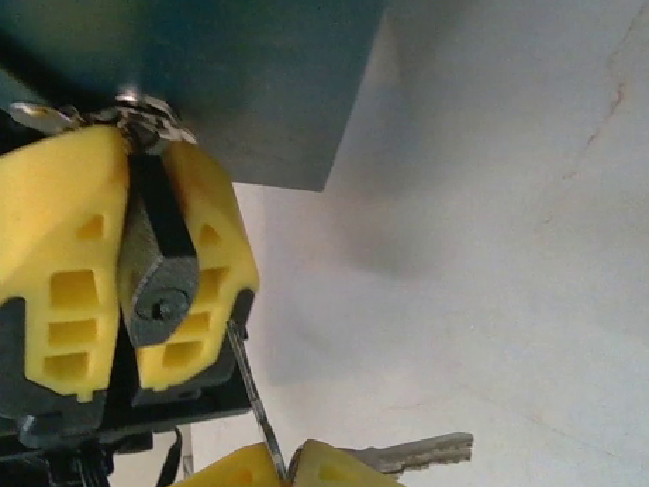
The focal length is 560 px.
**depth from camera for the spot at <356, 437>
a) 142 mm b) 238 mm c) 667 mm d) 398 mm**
b

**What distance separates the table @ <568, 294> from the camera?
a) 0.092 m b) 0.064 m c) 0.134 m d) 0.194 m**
c

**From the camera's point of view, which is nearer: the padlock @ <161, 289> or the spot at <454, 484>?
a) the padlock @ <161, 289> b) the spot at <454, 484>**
a

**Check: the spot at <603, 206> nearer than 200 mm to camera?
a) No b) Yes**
b

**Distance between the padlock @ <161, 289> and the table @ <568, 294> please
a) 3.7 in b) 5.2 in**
a

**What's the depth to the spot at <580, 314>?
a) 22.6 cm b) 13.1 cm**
b

